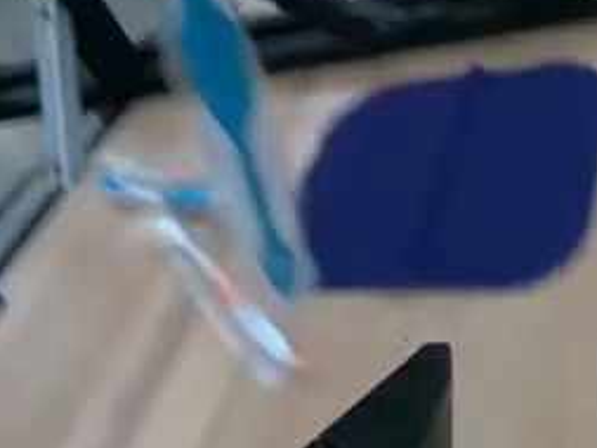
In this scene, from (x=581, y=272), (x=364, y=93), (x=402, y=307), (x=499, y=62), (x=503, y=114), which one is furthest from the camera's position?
(x=364, y=93)

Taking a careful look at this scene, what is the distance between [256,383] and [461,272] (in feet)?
0.379

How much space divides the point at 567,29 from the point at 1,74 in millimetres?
550

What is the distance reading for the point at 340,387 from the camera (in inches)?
14.20

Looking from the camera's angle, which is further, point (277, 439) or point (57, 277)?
point (57, 277)

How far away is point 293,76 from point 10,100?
0.304 m

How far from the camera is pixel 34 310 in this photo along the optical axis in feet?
1.708

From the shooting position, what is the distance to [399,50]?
1.838ft

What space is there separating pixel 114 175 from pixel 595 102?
1.166ft

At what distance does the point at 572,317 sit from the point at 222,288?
0.206 meters

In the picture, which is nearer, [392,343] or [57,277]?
[392,343]

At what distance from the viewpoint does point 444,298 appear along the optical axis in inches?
14.65

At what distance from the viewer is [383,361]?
36.1 cm

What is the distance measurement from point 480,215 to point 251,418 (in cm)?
15.6

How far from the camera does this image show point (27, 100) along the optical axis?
0.754 m

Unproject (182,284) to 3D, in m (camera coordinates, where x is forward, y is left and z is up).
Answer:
(0.472, 0.065, -0.036)

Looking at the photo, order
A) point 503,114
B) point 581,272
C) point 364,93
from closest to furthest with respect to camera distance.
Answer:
point 581,272 → point 503,114 → point 364,93

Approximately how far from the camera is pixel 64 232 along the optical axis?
1.896 feet

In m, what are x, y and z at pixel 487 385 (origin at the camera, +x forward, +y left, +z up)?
(0.324, -0.082, -0.071)

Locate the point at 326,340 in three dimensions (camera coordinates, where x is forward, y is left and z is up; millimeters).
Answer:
(388, -15, -59)

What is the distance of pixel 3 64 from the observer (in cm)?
80.7

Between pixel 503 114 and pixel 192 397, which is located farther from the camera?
pixel 503 114

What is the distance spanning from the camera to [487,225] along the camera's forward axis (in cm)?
39.4
